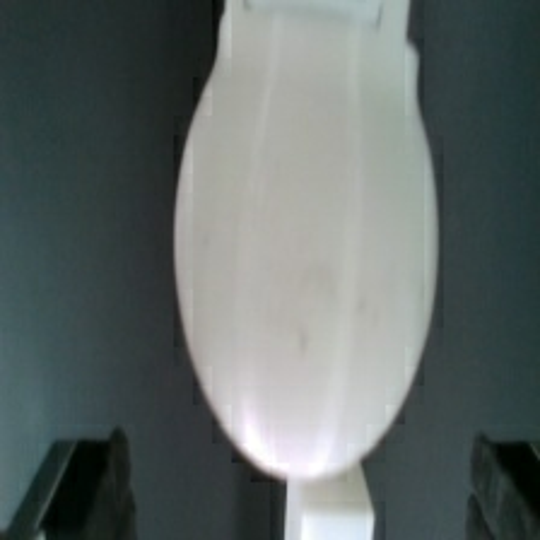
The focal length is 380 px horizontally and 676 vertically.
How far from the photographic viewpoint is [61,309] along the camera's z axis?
121 mm

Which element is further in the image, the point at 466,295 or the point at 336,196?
the point at 466,295

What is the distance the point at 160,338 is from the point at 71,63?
5.3cm

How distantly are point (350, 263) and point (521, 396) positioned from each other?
97mm

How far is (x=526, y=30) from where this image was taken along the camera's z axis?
117 mm

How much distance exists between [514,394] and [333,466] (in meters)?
0.087

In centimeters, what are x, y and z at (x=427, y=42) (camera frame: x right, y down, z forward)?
(4.6, -3.8, 11.5)

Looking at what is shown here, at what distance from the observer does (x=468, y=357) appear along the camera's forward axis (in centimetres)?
13.4

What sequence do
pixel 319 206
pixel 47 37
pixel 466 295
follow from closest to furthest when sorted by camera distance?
pixel 319 206, pixel 47 37, pixel 466 295

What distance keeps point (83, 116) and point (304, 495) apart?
9.1cm

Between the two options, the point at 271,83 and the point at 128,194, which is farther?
the point at 128,194

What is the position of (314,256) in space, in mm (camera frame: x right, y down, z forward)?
(9, -1, 80)

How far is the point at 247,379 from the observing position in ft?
0.278

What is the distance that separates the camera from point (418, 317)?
0.285ft

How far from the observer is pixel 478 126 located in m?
0.121

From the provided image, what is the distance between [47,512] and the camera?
0.066 meters

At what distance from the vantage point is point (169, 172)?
0.117 m

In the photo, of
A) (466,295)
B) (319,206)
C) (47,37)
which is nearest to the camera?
(319,206)

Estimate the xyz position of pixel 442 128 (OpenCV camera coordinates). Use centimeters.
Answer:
(5.3, -2.4, 12.0)

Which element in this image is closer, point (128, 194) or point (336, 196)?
point (336, 196)

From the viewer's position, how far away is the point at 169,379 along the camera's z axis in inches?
5.03

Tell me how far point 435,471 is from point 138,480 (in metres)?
0.107

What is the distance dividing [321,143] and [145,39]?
6.0cm
